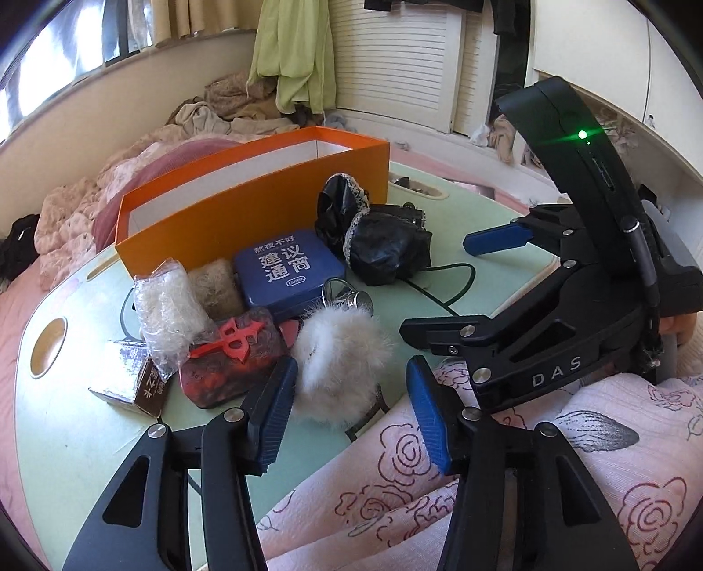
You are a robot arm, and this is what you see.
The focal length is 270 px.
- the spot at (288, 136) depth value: 0.25 m
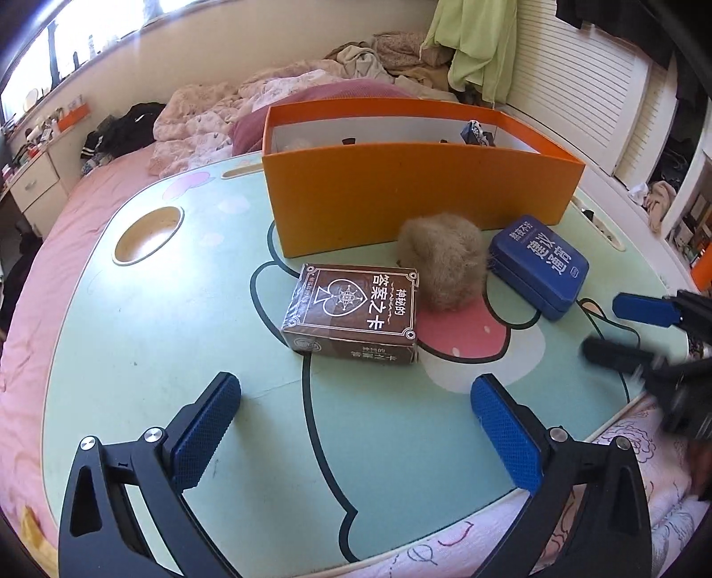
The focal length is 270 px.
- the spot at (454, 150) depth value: 0.11 m
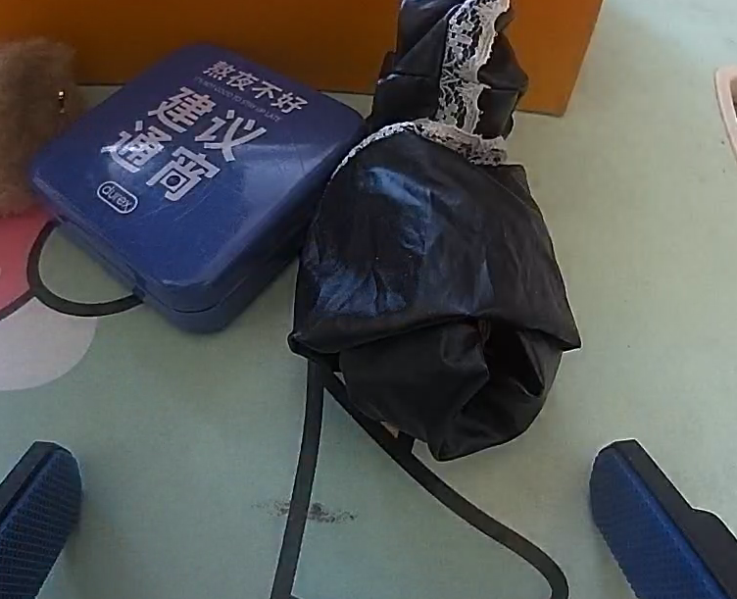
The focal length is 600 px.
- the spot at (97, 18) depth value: 0.13 m
